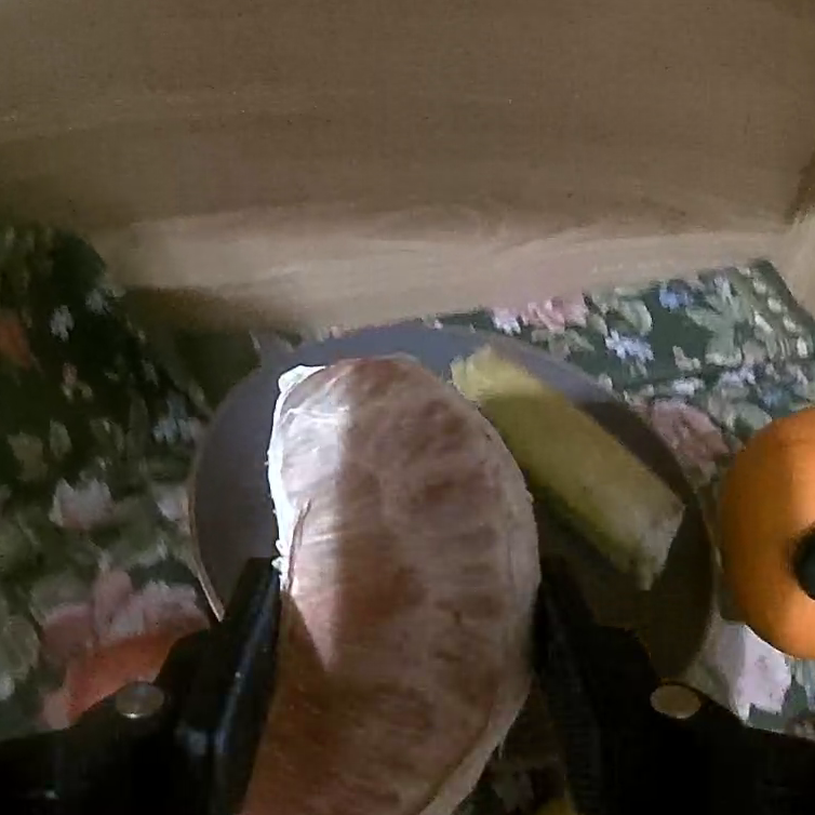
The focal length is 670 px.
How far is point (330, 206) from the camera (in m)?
0.287
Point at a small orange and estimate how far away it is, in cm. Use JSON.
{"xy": [814, 466], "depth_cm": 13.1}
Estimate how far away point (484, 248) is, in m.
0.338
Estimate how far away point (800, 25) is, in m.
0.301
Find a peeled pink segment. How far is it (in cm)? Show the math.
Pixel: (405, 516)
Opposite edges: (281, 623), (530, 652)
Span in pixels = sqrt((530 - 281)^2 + (652 - 623)^2) = 251 px
True span: about 4.2 cm
Depth = focal length * true span / span in pixels = 670 * 4.2 / 251 = 11.2 cm
